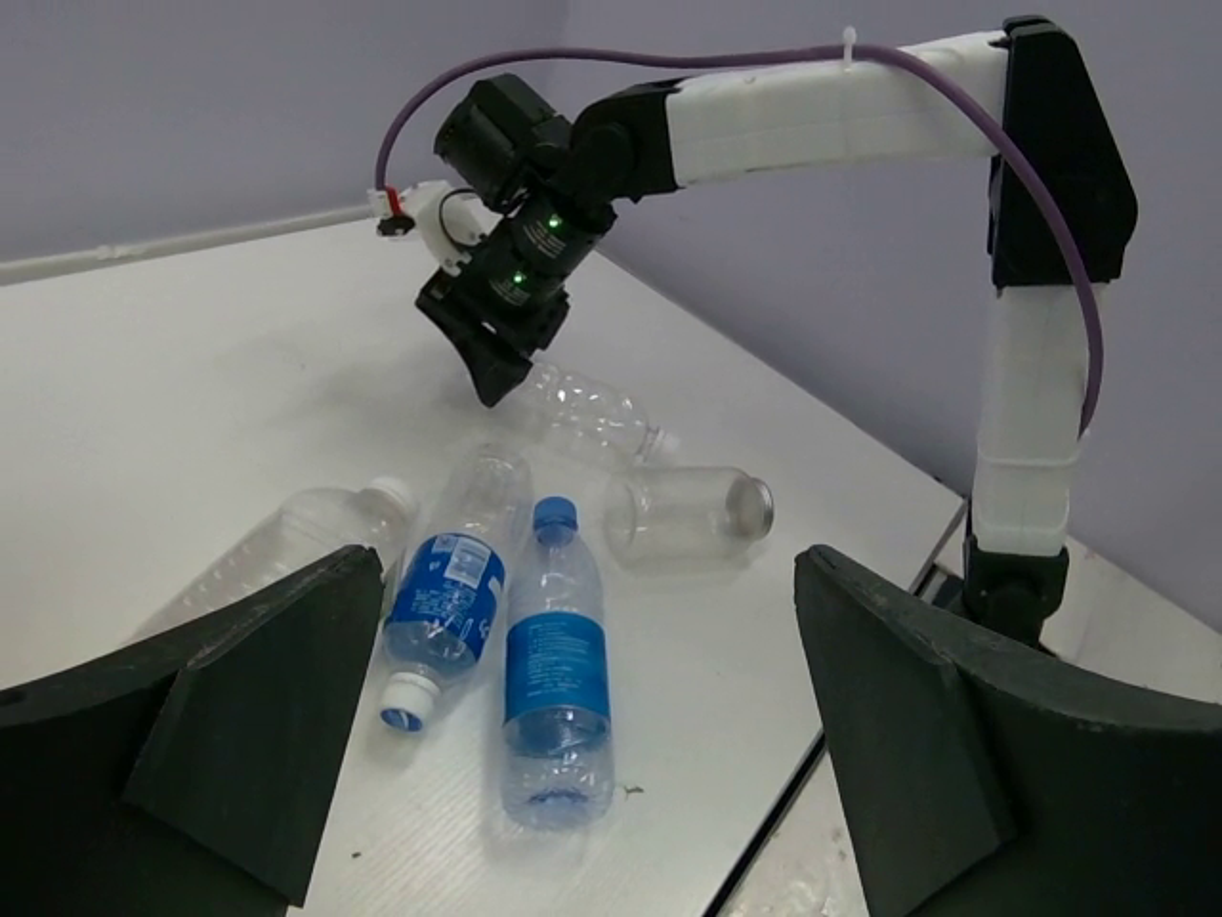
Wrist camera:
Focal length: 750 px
Input: I'm about to grab the bottle located at [558, 778]. How wide is it? Roughly is fine. Reply in plain English.
Output: Roughly 59 mm.
Input: Depth reading at the bottle located at [558, 778]? Roughly is fine. Reply in plain English.
Output: Roughly 399 mm.
Input: If I drew a straight line from the bottle located at [558, 778] to the blue cap located at [554, 511], how long would it be? Roughly is fine. Reply in plain English.
Output: Just about 198 mm.
Input: The blue cap — depth? Roughly is fine. Reply in plain English.
Output: Around 542 mm.
Input: How long does the bottle located at [558, 778] measure from end to end? Roughly is fine. Reply in plain English.
Output: close to 222 mm
